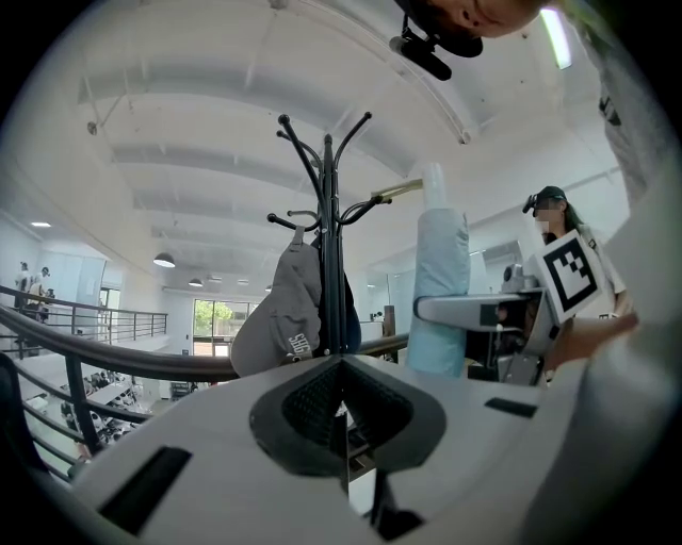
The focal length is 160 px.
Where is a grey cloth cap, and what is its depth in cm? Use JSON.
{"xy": [282, 326], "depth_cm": 22.6}
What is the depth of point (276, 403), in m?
0.050
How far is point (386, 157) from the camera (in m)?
2.358
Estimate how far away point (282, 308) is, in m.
0.230
